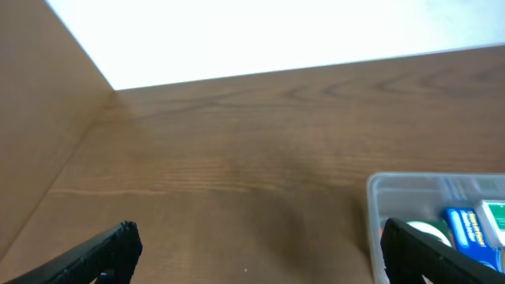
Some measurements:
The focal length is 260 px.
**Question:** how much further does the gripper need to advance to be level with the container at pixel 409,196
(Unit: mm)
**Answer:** 201 mm along the approach axis.

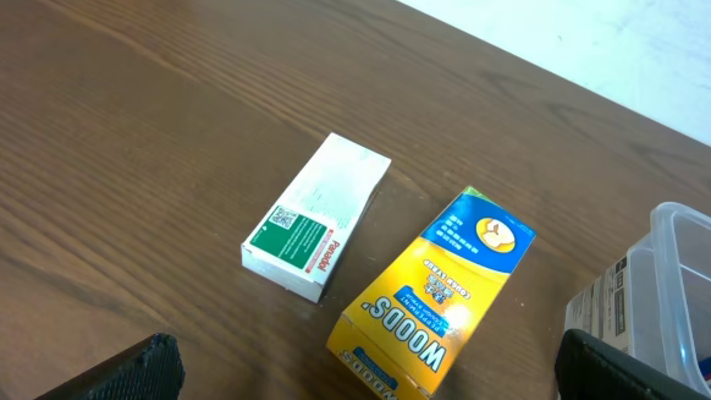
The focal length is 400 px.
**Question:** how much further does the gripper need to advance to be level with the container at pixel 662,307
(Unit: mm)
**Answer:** 69 mm along the approach axis.

